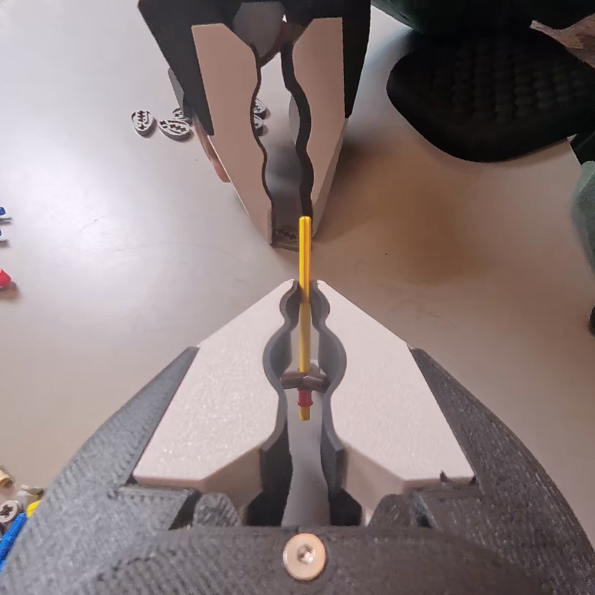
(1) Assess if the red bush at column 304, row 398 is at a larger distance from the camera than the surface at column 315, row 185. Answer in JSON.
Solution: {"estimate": false}
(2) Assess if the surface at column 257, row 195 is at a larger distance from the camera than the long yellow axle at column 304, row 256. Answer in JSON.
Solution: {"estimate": true}
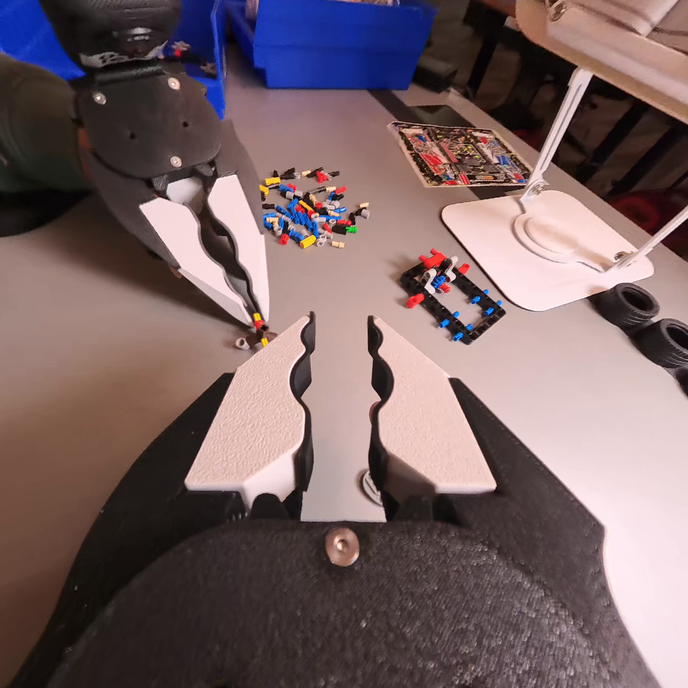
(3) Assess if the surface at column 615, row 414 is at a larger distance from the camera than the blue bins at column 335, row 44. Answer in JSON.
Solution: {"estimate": false}
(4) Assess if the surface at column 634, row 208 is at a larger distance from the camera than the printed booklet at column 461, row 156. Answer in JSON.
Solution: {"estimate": true}
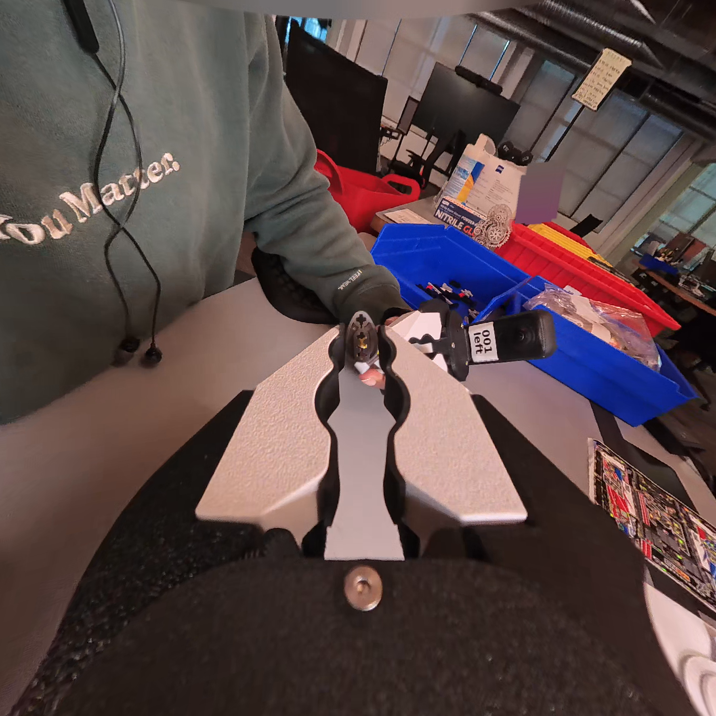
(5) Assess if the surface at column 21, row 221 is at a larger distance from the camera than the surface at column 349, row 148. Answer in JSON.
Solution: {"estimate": false}
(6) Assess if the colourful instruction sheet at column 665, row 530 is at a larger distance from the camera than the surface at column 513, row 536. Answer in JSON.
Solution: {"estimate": true}
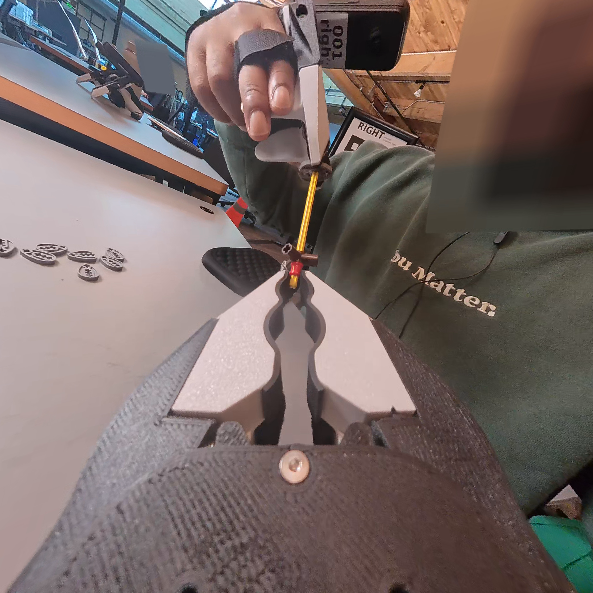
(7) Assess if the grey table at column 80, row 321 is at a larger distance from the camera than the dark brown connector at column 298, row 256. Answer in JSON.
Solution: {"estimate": true}
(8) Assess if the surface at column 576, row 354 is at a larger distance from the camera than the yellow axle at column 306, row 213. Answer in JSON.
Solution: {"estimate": true}
